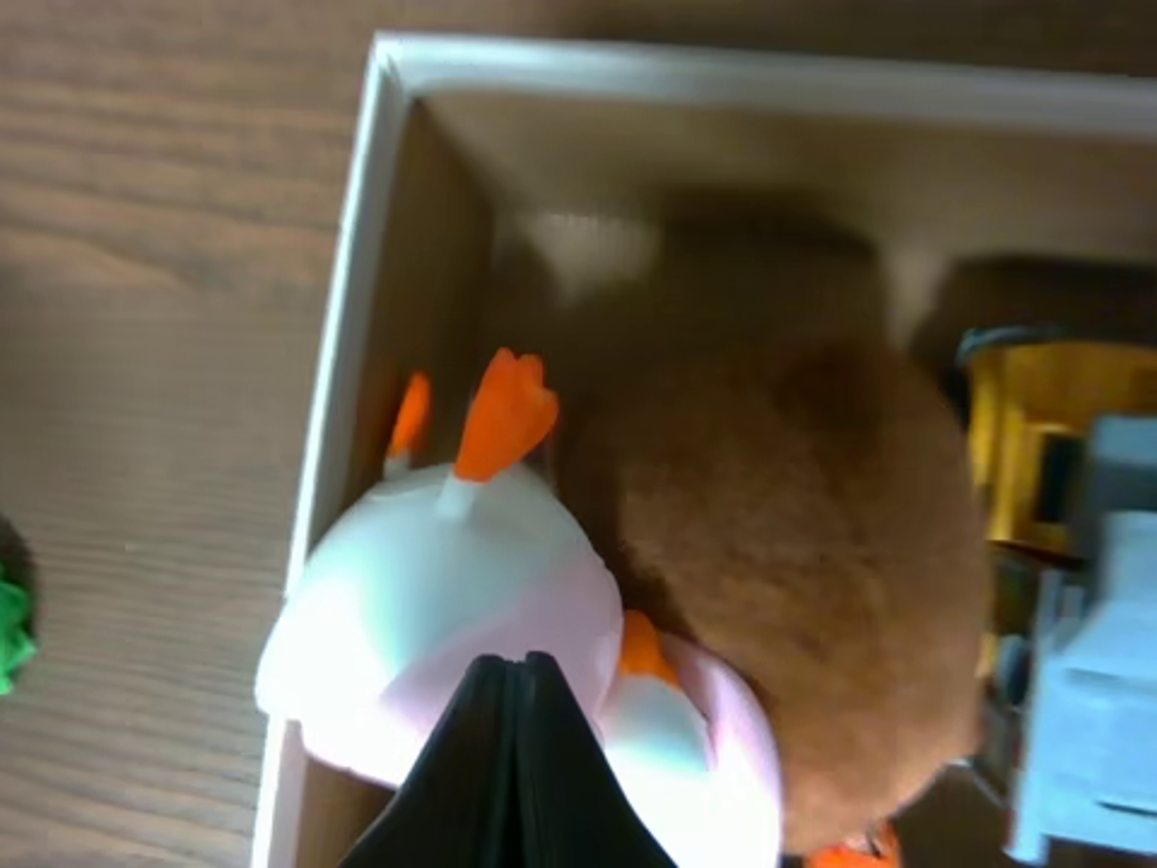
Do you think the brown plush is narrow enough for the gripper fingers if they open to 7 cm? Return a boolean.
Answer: True
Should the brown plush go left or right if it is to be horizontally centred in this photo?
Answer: left
